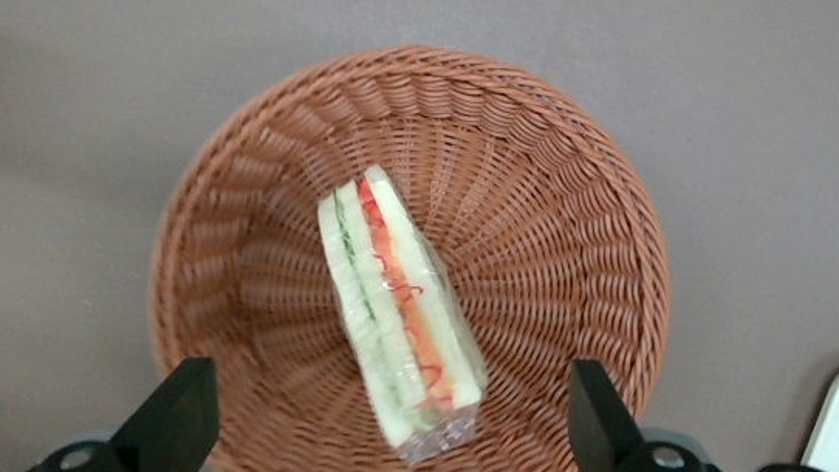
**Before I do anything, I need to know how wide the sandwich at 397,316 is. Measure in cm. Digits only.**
5.5

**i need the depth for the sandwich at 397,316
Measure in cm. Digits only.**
29.1

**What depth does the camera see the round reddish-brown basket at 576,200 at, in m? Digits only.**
0.369

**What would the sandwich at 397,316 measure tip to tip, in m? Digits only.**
0.152

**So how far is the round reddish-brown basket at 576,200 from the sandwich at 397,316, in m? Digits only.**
0.141

